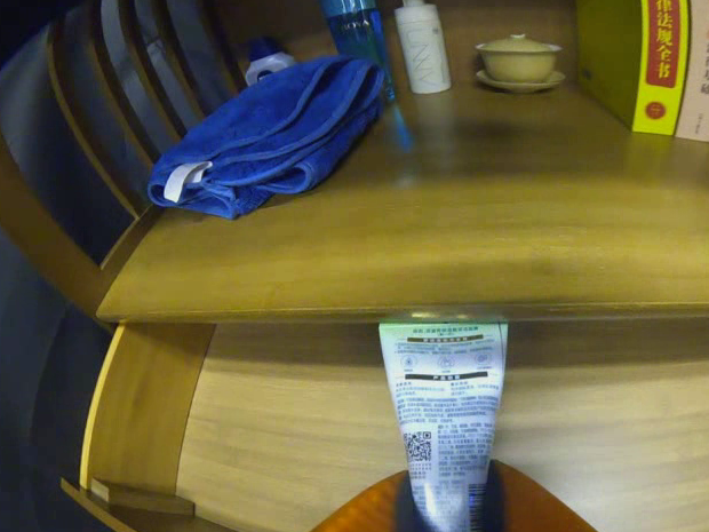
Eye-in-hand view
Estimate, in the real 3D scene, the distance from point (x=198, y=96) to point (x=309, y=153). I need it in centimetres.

23.3 centimetres.

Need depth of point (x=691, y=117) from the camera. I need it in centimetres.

18.3 centimetres.

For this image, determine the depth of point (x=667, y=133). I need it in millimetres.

205 millimetres.

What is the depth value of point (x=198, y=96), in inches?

13.9 inches.

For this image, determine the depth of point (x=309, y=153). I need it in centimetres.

24.2 centimetres.

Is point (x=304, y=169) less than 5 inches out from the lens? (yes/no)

No.

